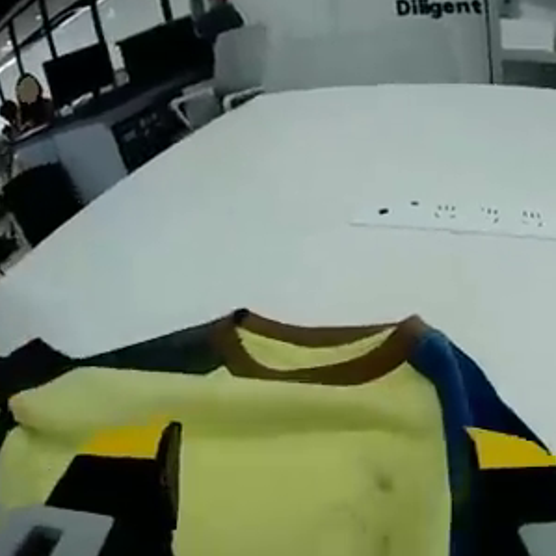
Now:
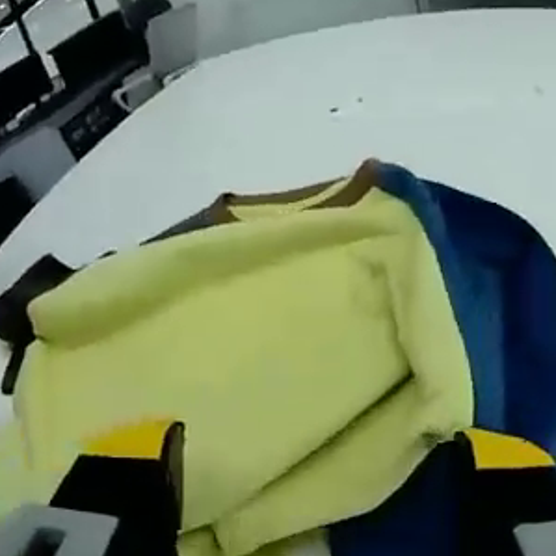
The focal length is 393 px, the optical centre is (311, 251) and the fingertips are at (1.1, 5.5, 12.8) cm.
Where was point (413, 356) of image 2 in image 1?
out of view
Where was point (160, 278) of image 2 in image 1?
[143, 415]
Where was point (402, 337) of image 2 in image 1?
out of view
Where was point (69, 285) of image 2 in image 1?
[52, 388]
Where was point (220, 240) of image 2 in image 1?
[204, 395]
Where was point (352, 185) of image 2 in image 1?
[383, 350]
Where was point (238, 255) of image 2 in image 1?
[230, 417]
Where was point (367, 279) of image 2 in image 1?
[369, 491]
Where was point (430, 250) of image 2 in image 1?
[446, 476]
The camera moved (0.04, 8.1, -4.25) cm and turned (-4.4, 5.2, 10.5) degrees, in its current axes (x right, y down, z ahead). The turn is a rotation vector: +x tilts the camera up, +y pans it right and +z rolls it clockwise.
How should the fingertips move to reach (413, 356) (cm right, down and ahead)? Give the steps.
Same point in image 1: out of view, so can't triangulate
Depth by eye ~ 15.7 cm
Right of the camera ~ 4.3 cm
Down from the camera ~ 4.4 cm
Offset = (right, down, depth) - fingertips = (4.3, 4.4, 15.7) - (1.1, 5.5, 12.8) = (3.2, -1.1, 2.9) cm
Between the fingers? no
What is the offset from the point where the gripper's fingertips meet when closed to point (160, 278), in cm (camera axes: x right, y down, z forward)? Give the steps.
Same point in image 1: (143, 415)
Lens distortion: too large to triangulate
Depth by eye ~ 24.0 cm
Right of the camera ~ -9.7 cm
Down from the camera ~ 1.7 cm
Offset = (right, down, depth) - fingertips = (-9.7, 1.7, 24.0) - (1.1, 5.5, 12.8) = (-10.8, -3.8, 11.2) cm
Between the fingers? no
